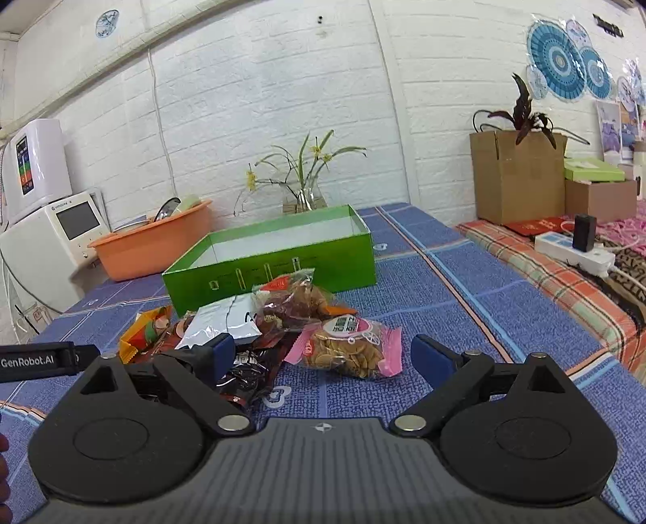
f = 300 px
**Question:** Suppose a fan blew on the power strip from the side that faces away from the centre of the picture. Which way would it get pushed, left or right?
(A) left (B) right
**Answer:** (A)

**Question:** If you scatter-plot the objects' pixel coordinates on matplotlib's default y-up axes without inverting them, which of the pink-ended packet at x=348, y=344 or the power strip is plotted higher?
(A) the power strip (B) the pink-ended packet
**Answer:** (B)

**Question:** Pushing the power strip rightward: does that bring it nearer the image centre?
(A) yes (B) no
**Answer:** (B)

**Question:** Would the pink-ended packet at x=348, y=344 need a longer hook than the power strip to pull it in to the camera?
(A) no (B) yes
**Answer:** (A)

